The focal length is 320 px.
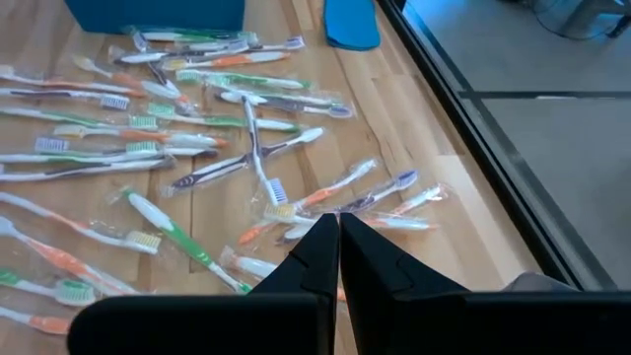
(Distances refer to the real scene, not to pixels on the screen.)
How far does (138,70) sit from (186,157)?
173mm

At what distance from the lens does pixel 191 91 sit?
16.71 inches

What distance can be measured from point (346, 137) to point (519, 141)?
1766 mm

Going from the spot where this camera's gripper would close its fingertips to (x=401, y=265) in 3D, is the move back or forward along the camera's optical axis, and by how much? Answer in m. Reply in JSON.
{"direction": "back", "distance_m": 0.040}

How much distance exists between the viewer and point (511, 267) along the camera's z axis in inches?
13.30

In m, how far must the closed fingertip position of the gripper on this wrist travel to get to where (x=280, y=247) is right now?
0.214

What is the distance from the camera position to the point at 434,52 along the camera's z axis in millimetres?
2211

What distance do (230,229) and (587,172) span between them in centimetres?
209.6

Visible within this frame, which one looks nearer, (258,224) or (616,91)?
(258,224)

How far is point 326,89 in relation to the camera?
1.548ft

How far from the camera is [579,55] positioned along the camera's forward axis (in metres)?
2.485

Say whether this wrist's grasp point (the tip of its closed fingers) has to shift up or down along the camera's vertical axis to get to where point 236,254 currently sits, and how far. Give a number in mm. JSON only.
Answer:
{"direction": "down", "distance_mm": 56}

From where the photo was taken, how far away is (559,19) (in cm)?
269.2

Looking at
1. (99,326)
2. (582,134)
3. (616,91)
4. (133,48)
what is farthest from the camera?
(616,91)

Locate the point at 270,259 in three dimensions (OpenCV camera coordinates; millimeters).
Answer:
(-41, 80, 302)

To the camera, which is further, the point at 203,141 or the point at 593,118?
the point at 593,118

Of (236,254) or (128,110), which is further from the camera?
(128,110)

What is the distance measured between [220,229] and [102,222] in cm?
11.0

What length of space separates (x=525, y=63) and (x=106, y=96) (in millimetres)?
2703

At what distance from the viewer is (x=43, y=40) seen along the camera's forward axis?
1.455ft

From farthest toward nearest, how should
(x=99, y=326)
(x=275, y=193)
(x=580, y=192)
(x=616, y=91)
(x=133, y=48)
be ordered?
(x=616, y=91) > (x=580, y=192) > (x=133, y=48) > (x=275, y=193) > (x=99, y=326)

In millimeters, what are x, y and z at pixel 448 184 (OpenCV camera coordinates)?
(165, 12, 395)

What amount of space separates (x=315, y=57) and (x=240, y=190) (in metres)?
0.278

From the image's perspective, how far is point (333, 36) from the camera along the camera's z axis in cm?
54.3

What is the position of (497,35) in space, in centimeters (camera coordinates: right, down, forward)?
(144.6, -110.2, 250.3)

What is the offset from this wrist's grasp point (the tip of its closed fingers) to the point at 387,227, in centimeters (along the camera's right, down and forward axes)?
(6.5, 3.5, 21.9)

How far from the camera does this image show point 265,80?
17.89 inches
